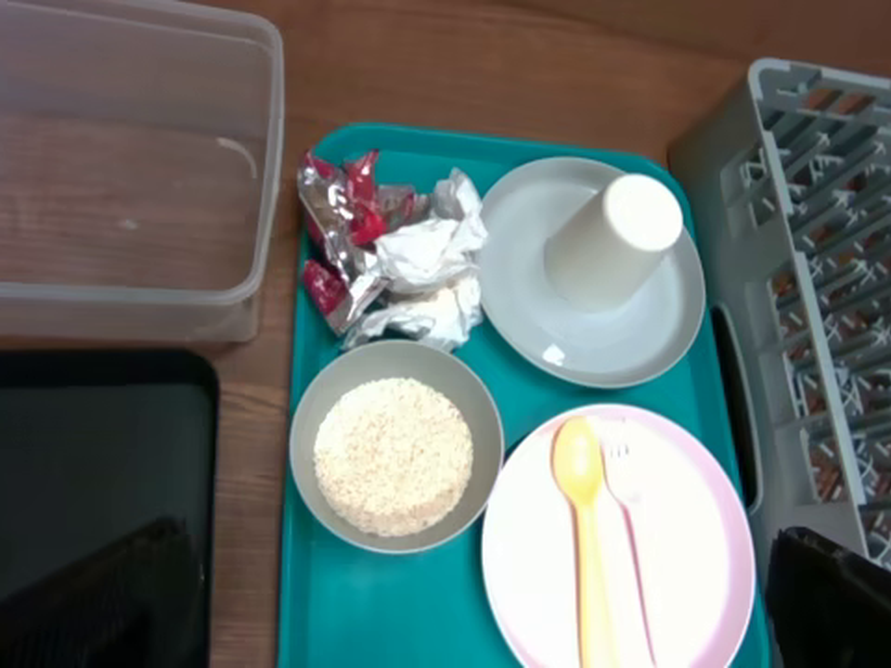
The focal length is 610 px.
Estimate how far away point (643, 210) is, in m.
0.387
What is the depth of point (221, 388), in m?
0.372
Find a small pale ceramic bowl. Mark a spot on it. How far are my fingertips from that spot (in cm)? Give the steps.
Where the fingertips would meet: pixel (479, 550), depth ≈ 9.5 cm
Small pale ceramic bowl: pixel (381, 360), depth ≈ 37.0 cm
Ahead = object depth − fingertip depth = 37.0 − 9.5 = 27.5 cm
Right of the fingertips ≈ -6.3 cm
Down from the fingertips ≈ -1.9 cm
Distance = √(ahead² + right² + down²) = √(27.5² + (-6.3)² + (-1.9)²) = 28.3 cm
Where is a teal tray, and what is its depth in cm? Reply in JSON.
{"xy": [381, 611], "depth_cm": 35.0}
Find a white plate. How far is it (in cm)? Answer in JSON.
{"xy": [613, 349], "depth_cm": 44.4}
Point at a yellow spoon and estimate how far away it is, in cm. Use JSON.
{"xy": [576, 442], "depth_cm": 40.3}
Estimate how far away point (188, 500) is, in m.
0.344
